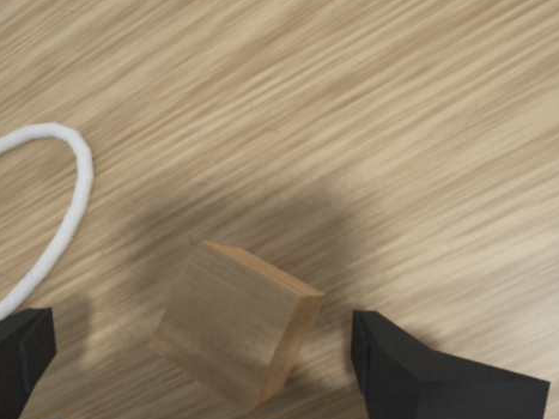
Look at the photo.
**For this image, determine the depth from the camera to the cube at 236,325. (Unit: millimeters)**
123 millimeters

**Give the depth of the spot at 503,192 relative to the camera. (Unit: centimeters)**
13.9 centimeters

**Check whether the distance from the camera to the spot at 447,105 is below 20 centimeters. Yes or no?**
Yes

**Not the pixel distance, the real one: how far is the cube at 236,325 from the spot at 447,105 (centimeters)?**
9.1 centimeters

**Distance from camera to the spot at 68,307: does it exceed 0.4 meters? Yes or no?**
No

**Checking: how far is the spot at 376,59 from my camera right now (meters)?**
0.156 meters

